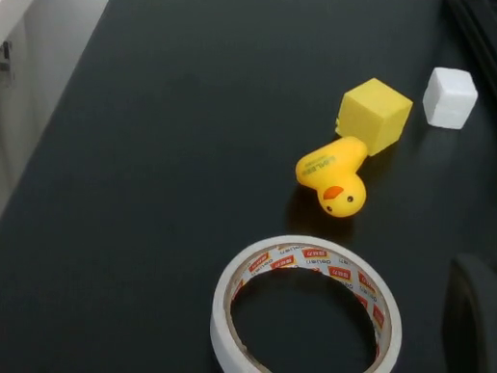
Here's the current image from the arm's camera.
* **breadth of the small white block at <450, 95>:** 0.042 metres
* **the tape roll z distance from camera:** 0.327 metres
* **direct distance the small yellow block at <373, 113>–the tape roll at <311, 253>:** 0.127 metres
